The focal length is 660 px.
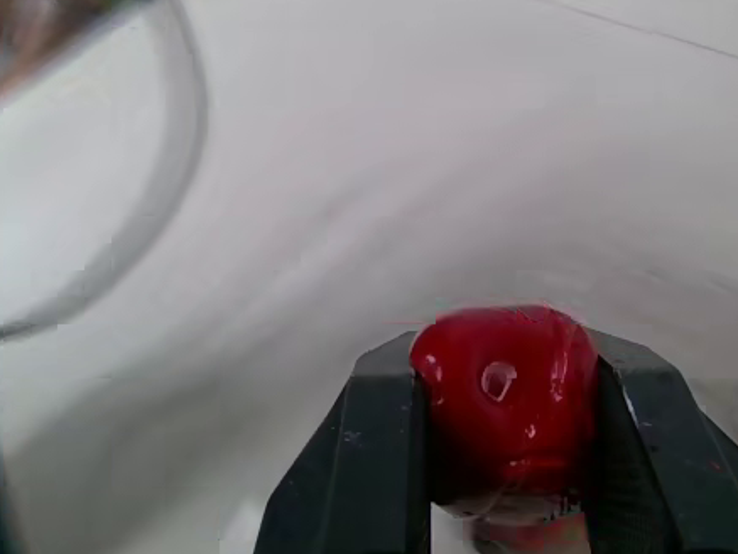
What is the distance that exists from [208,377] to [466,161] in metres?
0.159

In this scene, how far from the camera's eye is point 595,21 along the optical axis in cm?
35.4

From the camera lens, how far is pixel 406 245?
0.308 m

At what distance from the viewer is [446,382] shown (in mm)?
75

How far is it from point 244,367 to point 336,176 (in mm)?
116

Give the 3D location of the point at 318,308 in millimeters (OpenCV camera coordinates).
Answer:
(-23, 15, 306)

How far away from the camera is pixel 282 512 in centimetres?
6.3

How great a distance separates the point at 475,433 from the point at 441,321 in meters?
0.015

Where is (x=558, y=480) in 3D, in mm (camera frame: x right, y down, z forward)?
(21, 23, 71)

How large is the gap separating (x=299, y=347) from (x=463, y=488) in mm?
225

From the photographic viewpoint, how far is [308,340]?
0.297 meters

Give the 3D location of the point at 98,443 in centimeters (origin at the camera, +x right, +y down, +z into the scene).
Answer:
(-12.2, 7.6, 31.1)

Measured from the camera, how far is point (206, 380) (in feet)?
1.004

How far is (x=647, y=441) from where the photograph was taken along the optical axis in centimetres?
6.2

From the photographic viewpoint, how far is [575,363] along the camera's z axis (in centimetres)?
7.5

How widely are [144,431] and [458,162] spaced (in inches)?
7.56

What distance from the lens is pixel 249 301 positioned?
1.074ft
